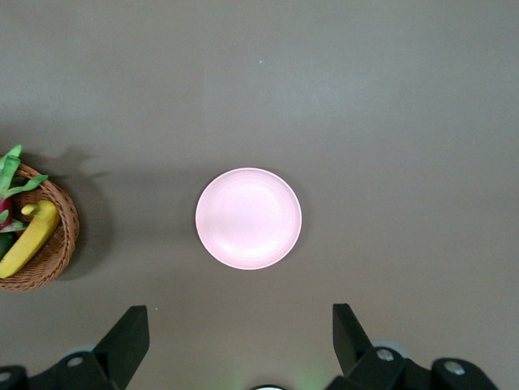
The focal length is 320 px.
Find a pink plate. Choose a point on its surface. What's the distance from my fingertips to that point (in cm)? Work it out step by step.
Where the fingertips would meet: at (240, 310), depth ≈ 16.4 cm
Pink plate: at (247, 218), depth ≈ 60.1 cm
Forward = object depth − fingertip depth = 60.1 − 16.4 = 43.7 cm
Right of the fingertips ≈ -1.5 cm
Down from the fingertips ≈ -1.7 cm
Distance = √(forward² + right² + down²) = √(43.7² + (-1.5)² + (-1.7)²) = 43.8 cm
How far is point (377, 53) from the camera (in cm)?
54.6
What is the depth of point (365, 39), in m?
0.541
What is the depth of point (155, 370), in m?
0.687
